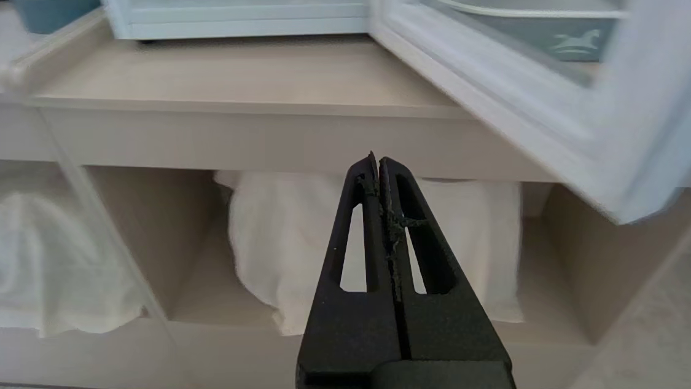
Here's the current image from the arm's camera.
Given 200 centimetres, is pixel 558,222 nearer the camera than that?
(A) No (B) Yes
B

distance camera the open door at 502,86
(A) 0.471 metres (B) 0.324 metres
B

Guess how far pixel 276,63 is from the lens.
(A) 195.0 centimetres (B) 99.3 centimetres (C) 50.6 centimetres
C

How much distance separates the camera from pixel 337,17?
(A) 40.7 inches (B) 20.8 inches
B

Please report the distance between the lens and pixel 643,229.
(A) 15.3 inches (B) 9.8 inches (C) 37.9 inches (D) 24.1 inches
D

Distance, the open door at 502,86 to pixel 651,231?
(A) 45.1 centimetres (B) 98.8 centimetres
A

